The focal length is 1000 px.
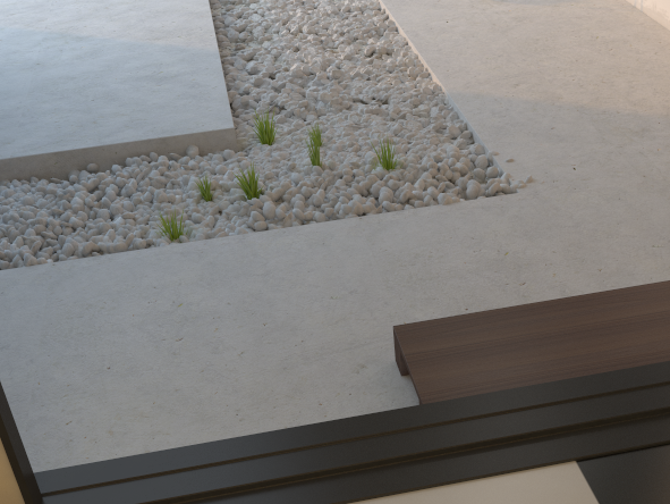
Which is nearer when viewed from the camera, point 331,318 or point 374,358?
point 374,358

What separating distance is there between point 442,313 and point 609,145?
1161 mm

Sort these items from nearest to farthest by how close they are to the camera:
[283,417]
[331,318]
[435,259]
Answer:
[283,417], [331,318], [435,259]

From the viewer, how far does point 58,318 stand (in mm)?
2732

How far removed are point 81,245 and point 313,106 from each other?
1.19m

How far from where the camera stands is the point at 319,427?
1.99m

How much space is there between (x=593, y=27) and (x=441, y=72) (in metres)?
0.82

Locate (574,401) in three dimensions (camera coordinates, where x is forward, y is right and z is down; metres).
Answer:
(1.97, 0.48, 0.30)

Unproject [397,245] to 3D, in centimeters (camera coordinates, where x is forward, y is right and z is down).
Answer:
(291, 18, -2)

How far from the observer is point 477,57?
4.27 meters

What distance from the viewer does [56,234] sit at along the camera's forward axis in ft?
10.5

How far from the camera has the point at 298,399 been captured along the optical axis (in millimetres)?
2312

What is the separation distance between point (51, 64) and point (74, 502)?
9.77 feet

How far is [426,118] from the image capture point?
153 inches

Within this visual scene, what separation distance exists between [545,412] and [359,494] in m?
0.42

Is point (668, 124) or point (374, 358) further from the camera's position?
point (668, 124)

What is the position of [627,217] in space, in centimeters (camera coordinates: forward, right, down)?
(294, 86, -10)

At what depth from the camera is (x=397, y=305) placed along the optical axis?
263cm

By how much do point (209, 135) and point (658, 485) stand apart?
91.0 inches

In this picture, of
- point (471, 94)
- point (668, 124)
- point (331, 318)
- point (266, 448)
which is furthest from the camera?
point (471, 94)

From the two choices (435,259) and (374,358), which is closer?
(374,358)

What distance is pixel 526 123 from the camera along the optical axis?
3.62 metres

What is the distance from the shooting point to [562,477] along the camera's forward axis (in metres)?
1.80
